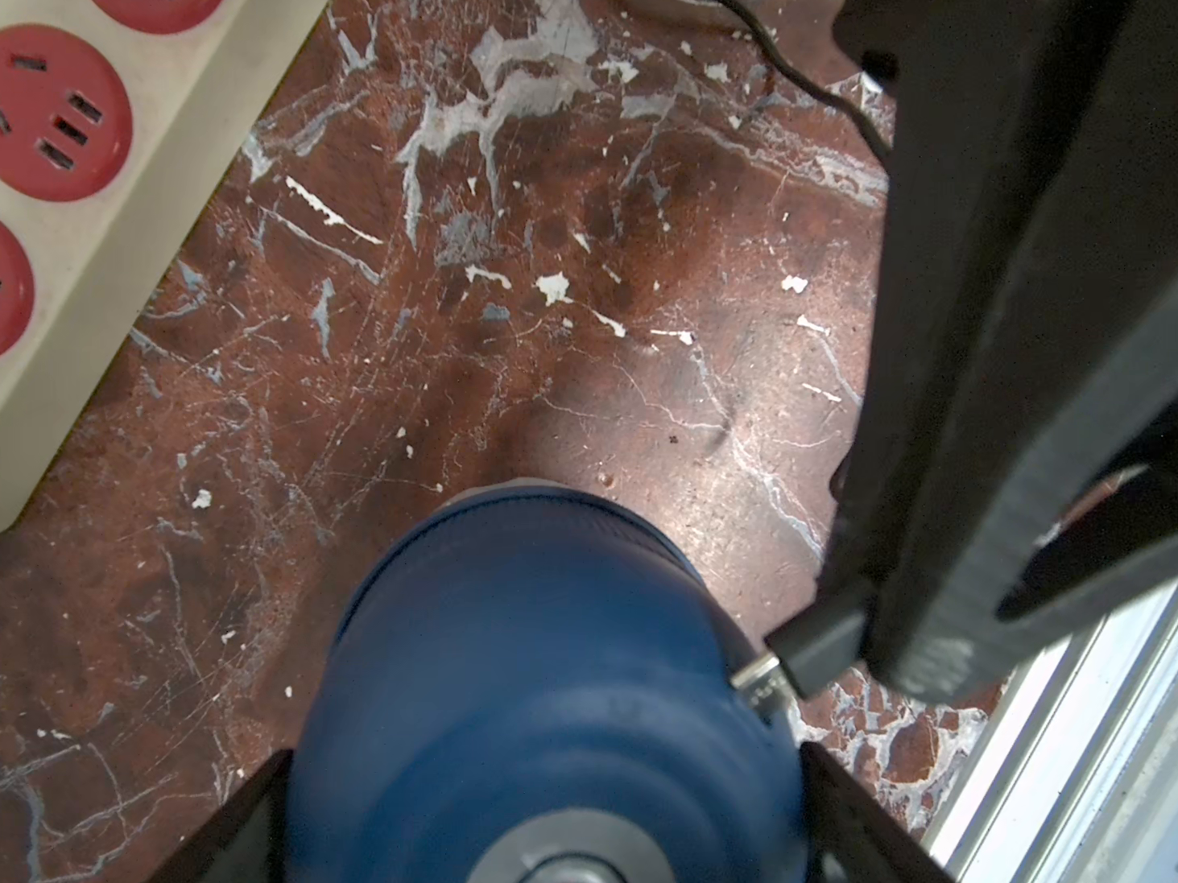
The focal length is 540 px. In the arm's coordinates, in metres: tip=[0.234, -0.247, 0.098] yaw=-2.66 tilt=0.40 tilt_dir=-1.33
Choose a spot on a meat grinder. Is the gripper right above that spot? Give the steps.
Meat grinder: at (523, 699)
Spot straight below the gripper: (539, 775)
Gap right in the image ≈ -0.004 m
Gap up in the image ≈ 0.025 m
Image right, in the arm's axes = (cos(yaw), sin(yaw)) = (cos(-2.66), sin(-2.66)) = (-0.886, -0.463)
Image up, in the arm's axes = (-sin(yaw), cos(yaw)) = (0.463, -0.886)
Move = gap right × image right + gap up × image up = -0.004 × (-0.886, -0.463) + 0.025 × (0.463, -0.886) = (0.015, -0.020) m
Goal = tip + move = (0.234, -0.247) + (0.015, -0.020) = (0.249, -0.267) m
Length of the move = √(0.015² + (-0.020)²) = 0.025 m
Lined up (within 0.02 m)? 0.025 ≥ 0.02, so no
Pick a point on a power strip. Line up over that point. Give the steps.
Power strip: at (163, 180)
Spot straight below the gripper: (539, 775)
Gap right in the image ≈ -0.091 m
Gap up in the image ≈ 0.117 m
Image right, in the arm's axes = (cos(yaw), sin(yaw)) = (cos(-2.66), sin(-2.66)) = (-0.886, -0.463)
Image up, in the arm's axes = (-sin(yaw), cos(yaw)) = (0.463, -0.886)
Move = gap right × image right + gap up × image up = -0.091 × (-0.886, -0.463) + 0.117 × (0.463, -0.886) = (0.135, -0.062) m
Goal = tip + move = (0.234, -0.247) + (0.135, -0.062) = (0.369, -0.309) m
Length of the move = √(0.135² + (-0.062)²) = 0.149 m
Lined up already (within 0.02 m)? 0.149 ≥ 0.02, so no
